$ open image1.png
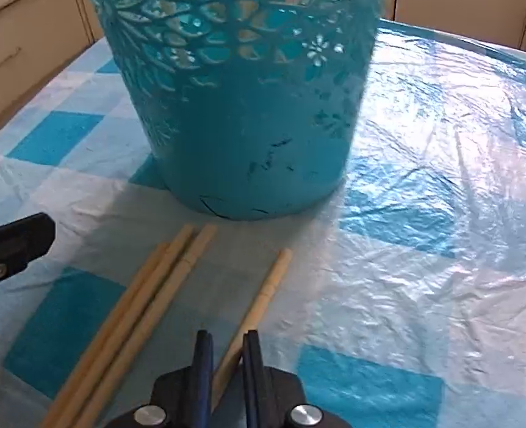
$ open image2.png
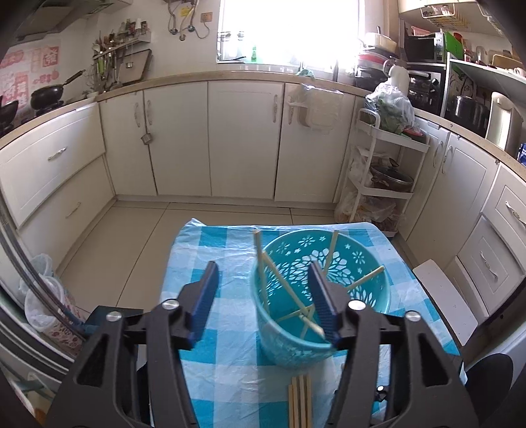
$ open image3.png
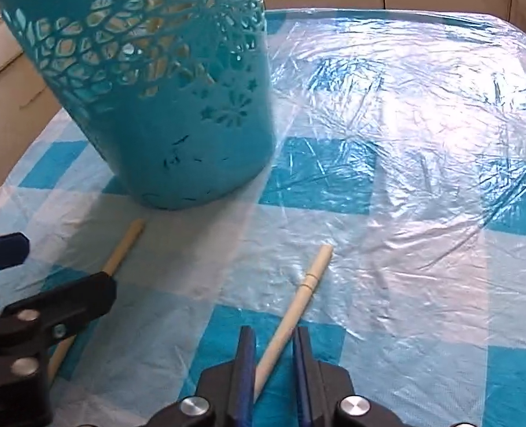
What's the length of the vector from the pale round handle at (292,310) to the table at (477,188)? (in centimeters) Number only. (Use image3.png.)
11.2
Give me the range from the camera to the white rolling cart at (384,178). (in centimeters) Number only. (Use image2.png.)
83.2
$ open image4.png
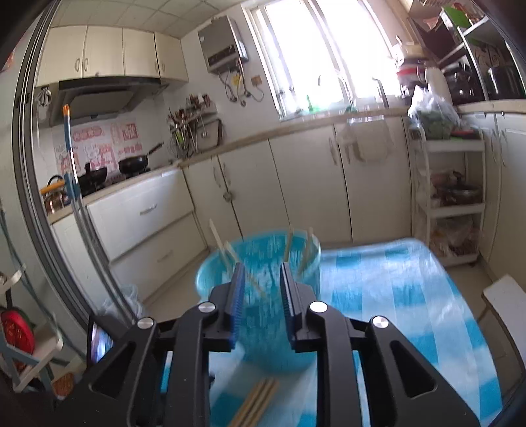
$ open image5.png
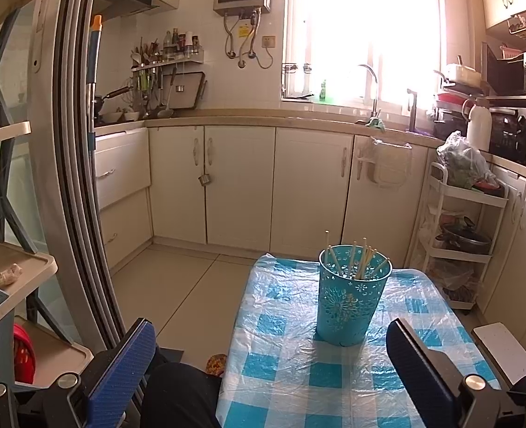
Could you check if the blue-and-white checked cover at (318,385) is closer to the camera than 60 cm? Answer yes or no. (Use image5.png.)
yes
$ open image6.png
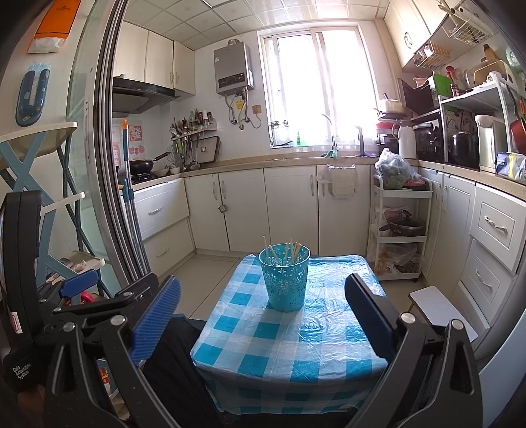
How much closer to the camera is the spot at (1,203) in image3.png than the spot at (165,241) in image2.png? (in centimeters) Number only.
72.4
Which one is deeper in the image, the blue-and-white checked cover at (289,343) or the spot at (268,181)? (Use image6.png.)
spot at (268,181)
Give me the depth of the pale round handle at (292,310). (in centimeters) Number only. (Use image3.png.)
13.3
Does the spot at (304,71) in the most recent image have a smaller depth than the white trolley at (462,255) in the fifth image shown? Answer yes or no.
no
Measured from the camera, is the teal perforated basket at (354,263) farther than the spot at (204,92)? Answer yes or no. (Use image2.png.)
no
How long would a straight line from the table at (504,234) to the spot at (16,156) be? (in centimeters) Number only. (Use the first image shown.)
29.6
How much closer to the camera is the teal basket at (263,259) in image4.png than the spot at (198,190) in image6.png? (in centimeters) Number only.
132.9
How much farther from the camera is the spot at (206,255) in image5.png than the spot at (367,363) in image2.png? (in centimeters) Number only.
160.6
